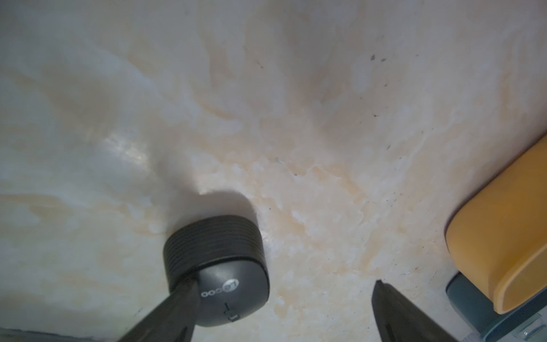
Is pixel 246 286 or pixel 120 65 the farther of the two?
pixel 246 286

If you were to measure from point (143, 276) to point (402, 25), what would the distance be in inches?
7.98

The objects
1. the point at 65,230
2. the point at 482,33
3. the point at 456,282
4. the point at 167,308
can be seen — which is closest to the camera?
the point at 167,308

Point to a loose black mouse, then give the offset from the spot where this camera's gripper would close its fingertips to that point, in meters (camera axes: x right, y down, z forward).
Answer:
[225, 266], offset (-0.029, -0.006, 0.008)

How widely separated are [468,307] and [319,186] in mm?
345

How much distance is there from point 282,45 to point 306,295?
0.197m

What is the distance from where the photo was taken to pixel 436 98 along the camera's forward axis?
0.132 meters

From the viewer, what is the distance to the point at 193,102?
87mm

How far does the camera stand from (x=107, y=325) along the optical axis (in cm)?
12.8

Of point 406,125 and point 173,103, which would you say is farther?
point 406,125

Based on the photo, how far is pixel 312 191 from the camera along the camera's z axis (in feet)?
0.437

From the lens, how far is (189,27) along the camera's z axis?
7.5 centimetres

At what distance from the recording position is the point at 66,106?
74mm

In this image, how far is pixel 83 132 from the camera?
79mm

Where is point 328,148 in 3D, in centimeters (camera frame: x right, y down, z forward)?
(3.1, -1.8, 12.2)

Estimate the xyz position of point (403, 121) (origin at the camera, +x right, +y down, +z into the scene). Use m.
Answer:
(0.085, -0.037, 0.132)

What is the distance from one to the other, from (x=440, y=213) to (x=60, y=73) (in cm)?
29.1

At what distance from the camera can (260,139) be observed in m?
0.105
